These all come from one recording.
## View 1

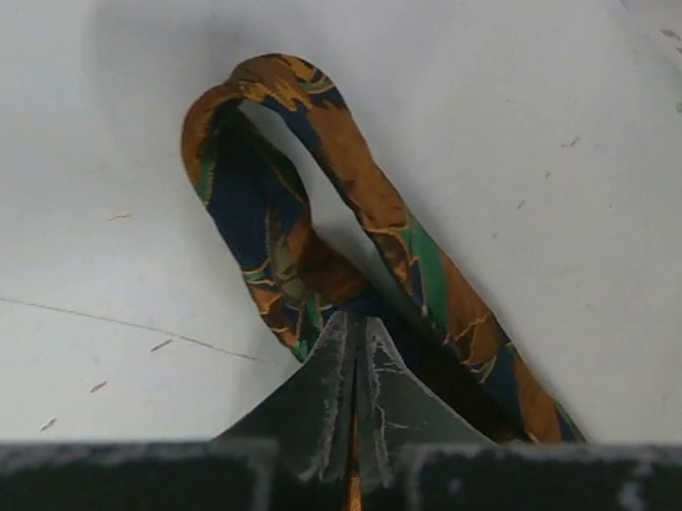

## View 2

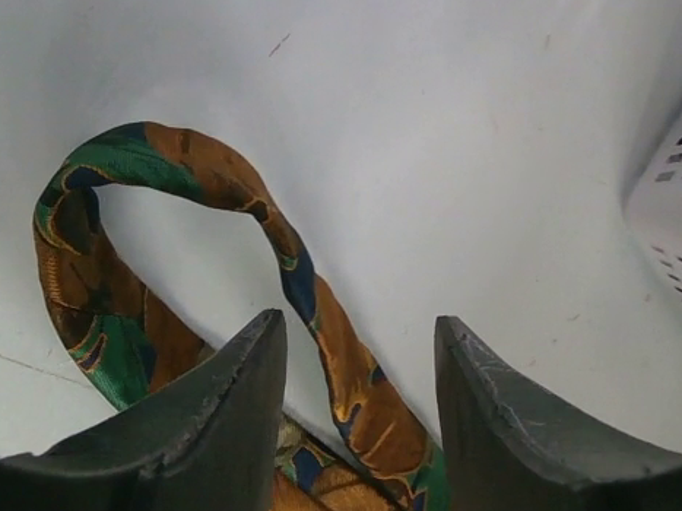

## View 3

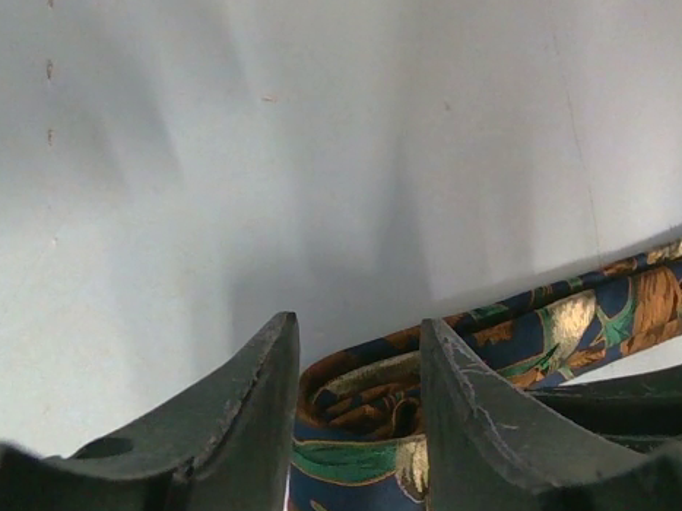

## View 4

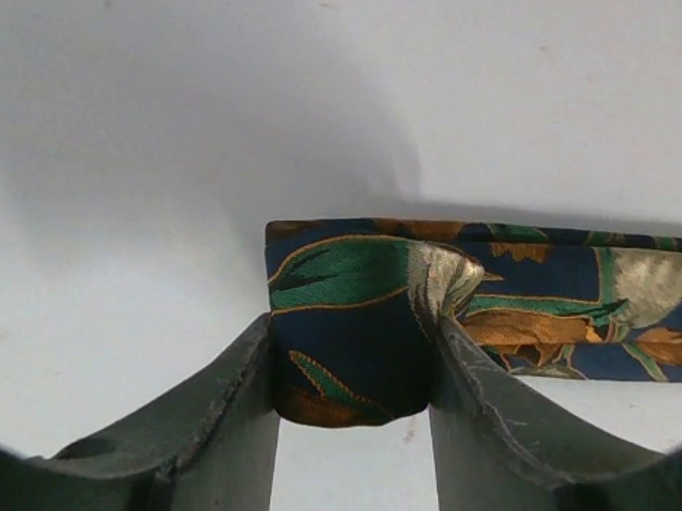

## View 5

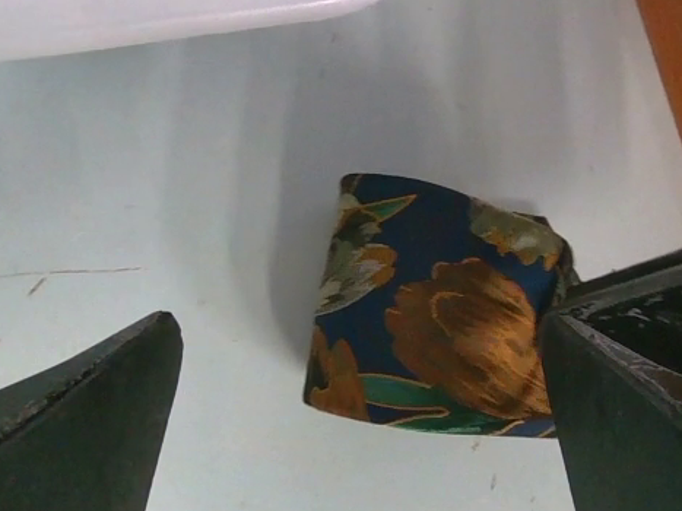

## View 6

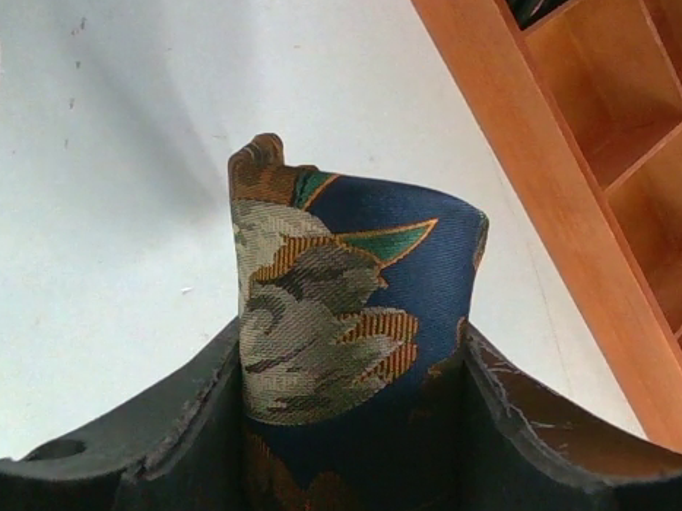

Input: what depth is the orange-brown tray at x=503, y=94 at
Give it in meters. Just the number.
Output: 0.30
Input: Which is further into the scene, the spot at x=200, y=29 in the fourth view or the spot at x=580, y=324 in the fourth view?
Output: spot at x=580, y=324 in the fourth view
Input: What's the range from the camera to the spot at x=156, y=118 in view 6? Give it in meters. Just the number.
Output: 0.25
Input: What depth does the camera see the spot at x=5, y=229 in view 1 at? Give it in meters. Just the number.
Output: 0.16
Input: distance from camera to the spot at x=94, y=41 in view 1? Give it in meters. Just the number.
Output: 0.16
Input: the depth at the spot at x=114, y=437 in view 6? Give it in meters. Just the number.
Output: 0.08
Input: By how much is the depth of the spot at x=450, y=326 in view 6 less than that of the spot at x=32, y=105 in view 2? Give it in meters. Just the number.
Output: 0.05
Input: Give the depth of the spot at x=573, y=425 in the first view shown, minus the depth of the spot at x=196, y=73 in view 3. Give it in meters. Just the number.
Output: 0.08
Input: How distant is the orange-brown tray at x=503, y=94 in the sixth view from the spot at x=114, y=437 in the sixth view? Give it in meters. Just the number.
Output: 0.26
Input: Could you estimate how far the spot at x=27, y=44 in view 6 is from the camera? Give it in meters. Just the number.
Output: 0.23
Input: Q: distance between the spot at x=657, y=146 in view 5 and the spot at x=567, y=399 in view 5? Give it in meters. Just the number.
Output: 0.21
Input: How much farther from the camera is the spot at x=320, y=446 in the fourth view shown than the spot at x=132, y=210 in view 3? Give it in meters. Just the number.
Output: 0.03
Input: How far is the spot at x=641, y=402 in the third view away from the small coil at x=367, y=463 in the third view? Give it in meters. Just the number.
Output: 0.09
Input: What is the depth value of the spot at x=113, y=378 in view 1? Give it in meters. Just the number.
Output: 0.17
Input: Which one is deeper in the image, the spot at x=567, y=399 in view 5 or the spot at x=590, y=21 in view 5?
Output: spot at x=590, y=21 in view 5
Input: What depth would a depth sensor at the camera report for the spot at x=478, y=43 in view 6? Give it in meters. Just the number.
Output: 0.29
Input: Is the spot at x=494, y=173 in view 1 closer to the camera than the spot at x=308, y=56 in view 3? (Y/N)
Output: N
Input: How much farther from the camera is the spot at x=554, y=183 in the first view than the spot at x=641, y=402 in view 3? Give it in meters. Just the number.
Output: 0.03
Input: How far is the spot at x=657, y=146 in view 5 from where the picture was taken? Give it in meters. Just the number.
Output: 0.29
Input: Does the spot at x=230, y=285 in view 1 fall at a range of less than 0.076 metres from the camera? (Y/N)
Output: N
